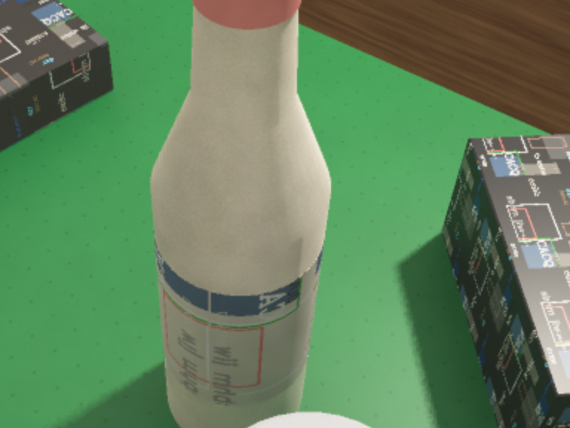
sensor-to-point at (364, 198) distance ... 49 centimeters
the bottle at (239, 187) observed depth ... 27 centimeters
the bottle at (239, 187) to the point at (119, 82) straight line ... 28 centimeters
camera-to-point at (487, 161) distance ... 41 centimeters
